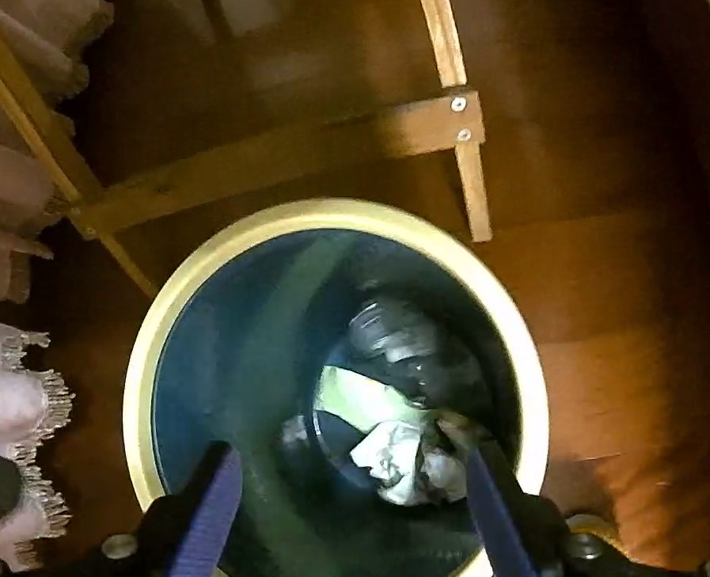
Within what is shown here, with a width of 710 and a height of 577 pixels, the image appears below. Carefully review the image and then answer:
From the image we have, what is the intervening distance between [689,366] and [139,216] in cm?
57.1

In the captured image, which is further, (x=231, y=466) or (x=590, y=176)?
(x=590, y=176)

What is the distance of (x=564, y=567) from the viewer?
0.072 metres

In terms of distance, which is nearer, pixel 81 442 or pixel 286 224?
pixel 286 224

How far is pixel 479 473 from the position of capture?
110mm

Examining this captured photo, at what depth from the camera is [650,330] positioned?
41.7cm

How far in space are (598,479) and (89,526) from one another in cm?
65.8

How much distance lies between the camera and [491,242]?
47.4 cm

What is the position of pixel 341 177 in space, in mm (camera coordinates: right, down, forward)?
(-15, -122, 531)

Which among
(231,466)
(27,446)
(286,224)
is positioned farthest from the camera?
(27,446)

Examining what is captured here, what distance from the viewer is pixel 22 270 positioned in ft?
1.915

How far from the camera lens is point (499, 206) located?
47.8 centimetres

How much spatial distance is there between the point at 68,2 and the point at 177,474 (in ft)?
2.266

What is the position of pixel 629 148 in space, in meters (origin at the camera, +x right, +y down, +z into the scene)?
(0.291, -0.154, 0.451)

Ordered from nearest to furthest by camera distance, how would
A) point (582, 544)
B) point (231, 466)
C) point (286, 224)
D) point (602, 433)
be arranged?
point (582, 544) → point (231, 466) → point (286, 224) → point (602, 433)

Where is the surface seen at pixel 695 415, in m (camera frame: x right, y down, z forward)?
(0.335, 0.118, 0.386)

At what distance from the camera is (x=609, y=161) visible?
17.96 inches

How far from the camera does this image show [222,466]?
10.9 centimetres

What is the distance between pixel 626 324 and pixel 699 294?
0.088 meters

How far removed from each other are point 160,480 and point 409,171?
15.21 inches

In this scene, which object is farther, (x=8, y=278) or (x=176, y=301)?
(x=8, y=278)

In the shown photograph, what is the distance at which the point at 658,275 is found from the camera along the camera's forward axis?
1.386ft

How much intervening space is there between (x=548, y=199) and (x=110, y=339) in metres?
0.568
